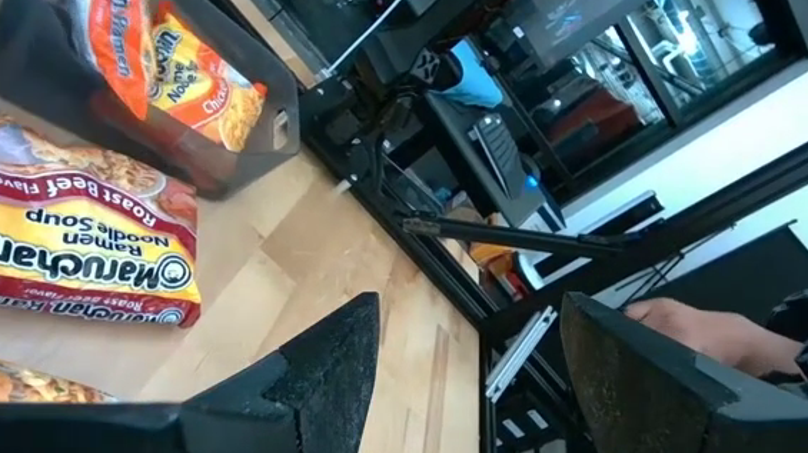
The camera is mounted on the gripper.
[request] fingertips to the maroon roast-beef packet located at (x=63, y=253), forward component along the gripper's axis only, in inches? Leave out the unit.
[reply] 4.5
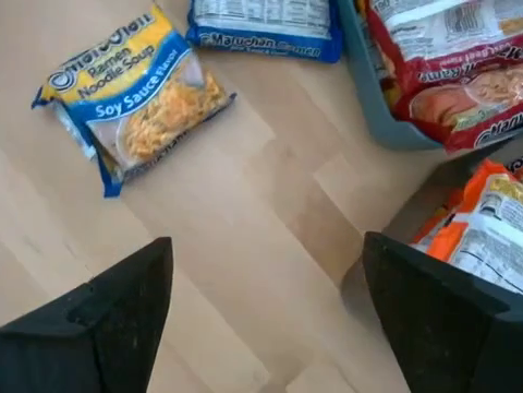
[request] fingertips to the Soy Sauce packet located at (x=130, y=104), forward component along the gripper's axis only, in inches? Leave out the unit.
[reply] 7.2
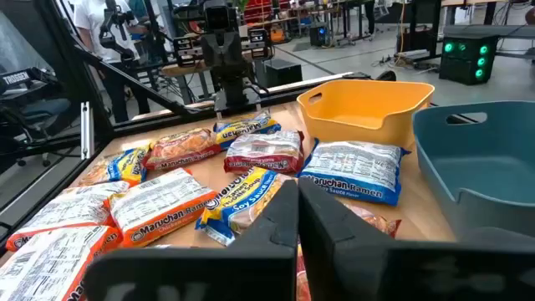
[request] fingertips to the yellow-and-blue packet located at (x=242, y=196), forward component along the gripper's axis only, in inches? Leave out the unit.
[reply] 8.0
